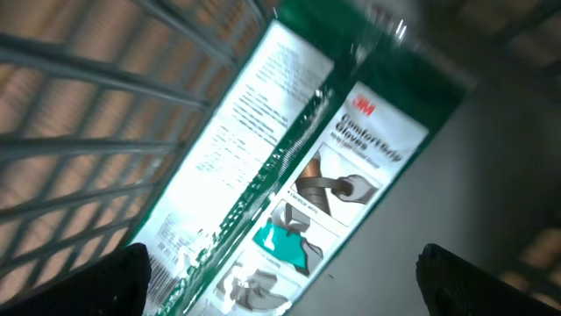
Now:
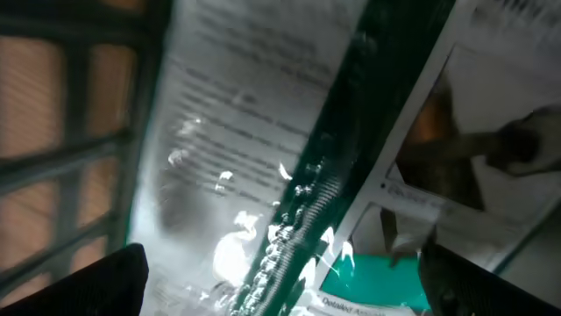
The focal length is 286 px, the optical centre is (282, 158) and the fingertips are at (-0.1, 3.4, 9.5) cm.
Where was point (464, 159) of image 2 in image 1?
[322, 188]
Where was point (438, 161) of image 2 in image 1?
[311, 186]
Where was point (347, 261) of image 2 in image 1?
[267, 226]
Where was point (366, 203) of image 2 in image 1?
[280, 199]
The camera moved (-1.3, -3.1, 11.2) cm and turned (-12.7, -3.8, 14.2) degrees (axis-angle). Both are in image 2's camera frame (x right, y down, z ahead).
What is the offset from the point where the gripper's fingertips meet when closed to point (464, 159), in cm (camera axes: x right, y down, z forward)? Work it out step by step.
Match in image 1: (322, 188)
Lens distortion: small
Without the rotation = (322, 188) rotated by (12.7, 3.8, -14.2) degrees = (340, 112)
Parallax in x = 340 - 464 = -124 px
Pixels from centre = 340 - 282 = 58 px
Depth = (focal length * move right - pixels from centre * move ahead) / parallax = (286 * (-1.3) - 58 * 11.2) / (-124) = (-371.8 - 649.6) / (-124) = -1021.4 / (-124) = 8.2 cm
Right of the camera = (x - centre x) * depth / focal length = (464 - 282) * 8.2 / 286 = 5.2 cm
Down from the camera = (y - centre y) * depth / focal length = (159 - 158) * 8.2 / 286 = 0.0 cm
From the fingertips = (right, down, depth) - fingertips = (5.2, 0.0, 8.2) - (-0.1, 3.4, 9.5) = (5.3, -3.4, -1.3) cm
Is that point where the fingertips would close? no
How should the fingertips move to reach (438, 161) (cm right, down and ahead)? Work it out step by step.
Match in image 1: (311, 186)
Lens distortion: small
Without the rotation = (311, 186) rotated by (12.7, 3.8, -14.2) degrees = (329, 112)
Parallax in x = 329 - 438 = -109 px
Pixels from centre = 329 - 282 = 47 px
Depth = (focal length * move right - pixels from centre * move ahead) / parallax = (286 * (-1.3) - 47 * 11.2) / (-109) = (-371.8 - 526.4) / (-109) = -898.2 / (-109) = 8.2 cm
Right of the camera = (x - centre x) * depth / focal length = (438 - 282) * 8.2 / 286 = 4.5 cm
Down from the camera = (y - centre y) * depth / focal length = (161 - 158) * 8.2 / 286 = 0.1 cm
From the fingertips = (right, down, depth) - fingertips = (4.5, 0.1, 8.2) - (-0.1, 3.4, 9.5) = (4.6, -3.3, -1.3) cm
Is that point where the fingertips would close? no
